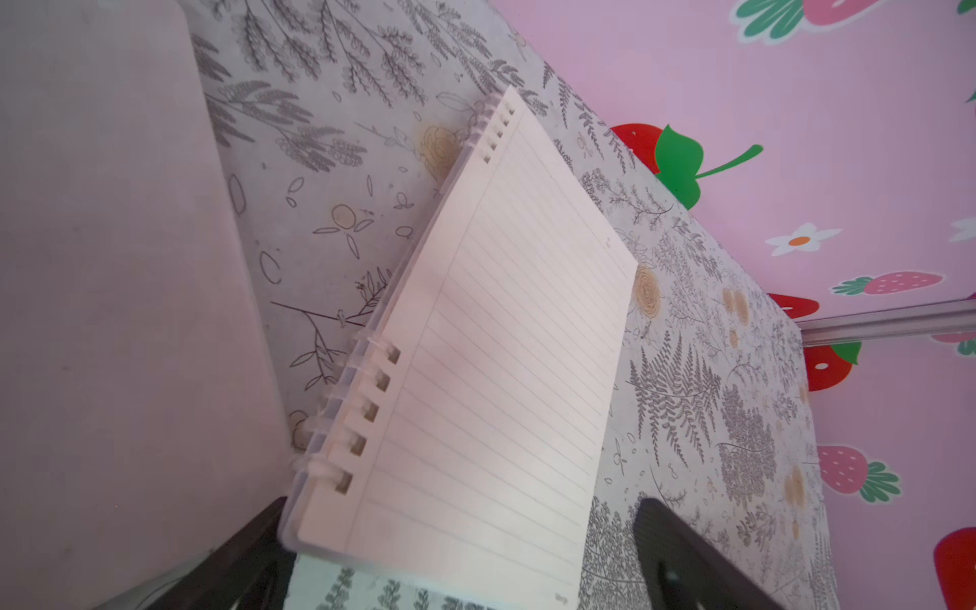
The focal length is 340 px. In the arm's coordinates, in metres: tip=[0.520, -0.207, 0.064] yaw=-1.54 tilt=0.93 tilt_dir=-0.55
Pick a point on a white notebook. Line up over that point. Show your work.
White notebook: pixel (442, 492)
Spot straight below the gripper: (427, 491)
Error right in the image: about 0.007 m
Error up in the image: about -0.001 m
Image right, in the arm's axes = (cos(yaw), sin(yaw)) = (cos(-1.54), sin(-1.54)) = (0.031, -1.000)
Image up, in the arm's axes = (-sin(yaw), cos(yaw)) = (1.000, 0.031)
Move = error right * image right + error up * image up = 0.007 * (0.031, -1.000) + (-0.001) * (1.000, 0.031) = (-0.001, -0.007) m
New position = tip + move = (0.520, -0.207) + (-0.001, -0.007) = (0.519, -0.214) m
Length of the move = sqrt((-0.001)^2 + (-0.007)^2) = 0.007 m
Lined up before moving (within 0.02 m)? 0.007 < 0.02, so yes
